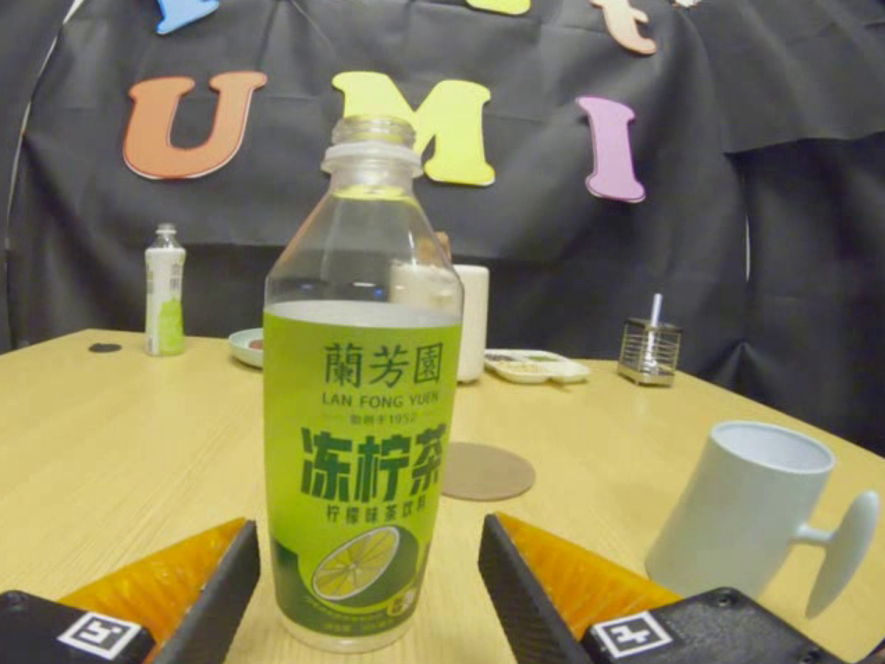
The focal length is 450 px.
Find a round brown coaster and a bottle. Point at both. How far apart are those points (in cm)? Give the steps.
Round brown coaster: at (490, 475), depth ≈ 30.8 cm
Bottle: at (359, 287), depth ≈ 11.3 cm
Offset across the image ≈ 15.2 cm
Depth offset = 30.8 - 11.3 = 19.5 cm
Total distance = √(offset across the image² + depth offset²) = √(15.2² + 19.5²) = 24.7 cm
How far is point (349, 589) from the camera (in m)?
0.13
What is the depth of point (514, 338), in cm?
86.5
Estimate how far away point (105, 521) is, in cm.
19.9
